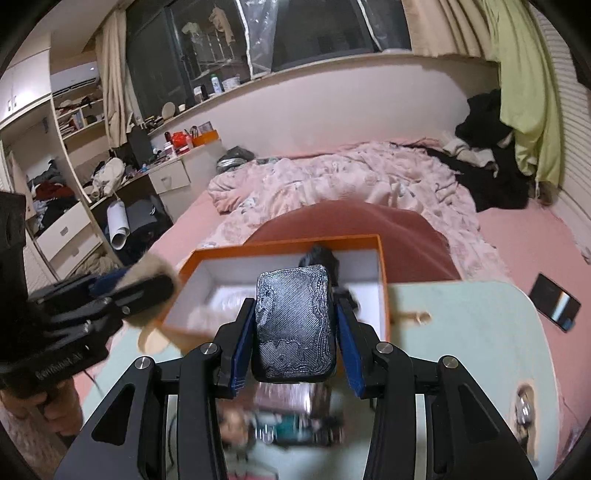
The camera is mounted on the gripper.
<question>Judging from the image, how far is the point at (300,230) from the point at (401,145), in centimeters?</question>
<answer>~103.4 cm</answer>
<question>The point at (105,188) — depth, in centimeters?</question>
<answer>~125.1 cm</answer>
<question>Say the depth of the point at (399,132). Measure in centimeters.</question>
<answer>~104.0 cm</answer>
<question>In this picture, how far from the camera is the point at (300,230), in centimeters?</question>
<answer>~31.6 cm</answer>
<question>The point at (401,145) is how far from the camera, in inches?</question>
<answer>~40.1 in</answer>
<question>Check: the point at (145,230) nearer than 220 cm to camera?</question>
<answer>Yes</answer>
